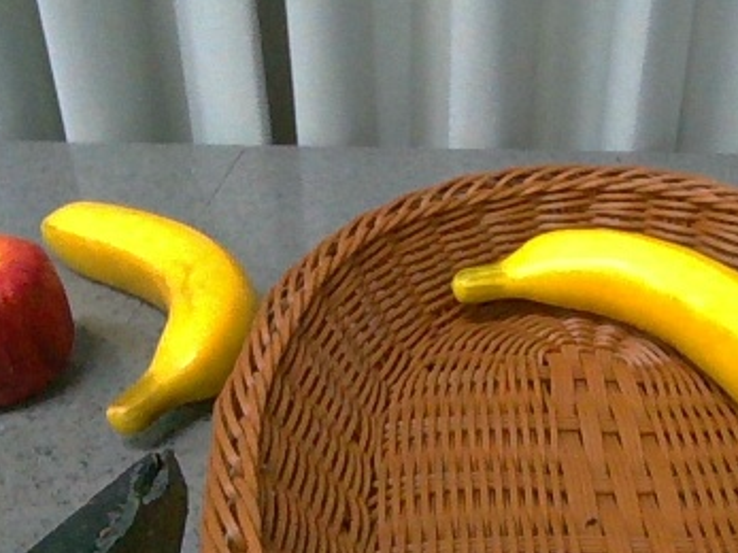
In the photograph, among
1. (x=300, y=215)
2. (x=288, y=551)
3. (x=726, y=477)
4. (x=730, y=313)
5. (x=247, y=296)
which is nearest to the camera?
(x=288, y=551)

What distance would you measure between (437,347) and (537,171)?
100 mm

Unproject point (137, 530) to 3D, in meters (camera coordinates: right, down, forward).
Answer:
(-0.023, 0.026, 0.088)

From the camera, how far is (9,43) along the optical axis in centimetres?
64.1

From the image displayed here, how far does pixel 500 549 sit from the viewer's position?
277 millimetres

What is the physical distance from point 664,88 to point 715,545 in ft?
1.38

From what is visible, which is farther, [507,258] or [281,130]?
[281,130]

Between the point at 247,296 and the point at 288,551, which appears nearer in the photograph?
the point at 288,551

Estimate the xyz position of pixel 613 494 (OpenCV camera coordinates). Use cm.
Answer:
(8.7, 7.8, 29.5)

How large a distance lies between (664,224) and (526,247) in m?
0.07

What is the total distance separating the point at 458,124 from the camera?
62.5 cm

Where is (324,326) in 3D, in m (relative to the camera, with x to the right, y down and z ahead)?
(-0.017, 0.019, 0.328)

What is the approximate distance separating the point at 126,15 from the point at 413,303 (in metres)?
0.38

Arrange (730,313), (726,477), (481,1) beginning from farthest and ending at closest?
(481,1)
(730,313)
(726,477)

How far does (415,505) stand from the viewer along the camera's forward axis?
295 mm

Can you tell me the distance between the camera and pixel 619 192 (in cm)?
39.5

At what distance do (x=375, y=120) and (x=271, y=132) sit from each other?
80 millimetres

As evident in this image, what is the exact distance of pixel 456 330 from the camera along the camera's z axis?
0.38 meters

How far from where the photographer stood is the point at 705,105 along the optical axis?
2.039 feet

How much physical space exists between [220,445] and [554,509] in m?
0.12

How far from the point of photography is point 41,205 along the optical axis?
1.806 ft

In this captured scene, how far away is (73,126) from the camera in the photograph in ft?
2.13

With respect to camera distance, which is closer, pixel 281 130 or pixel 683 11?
pixel 683 11
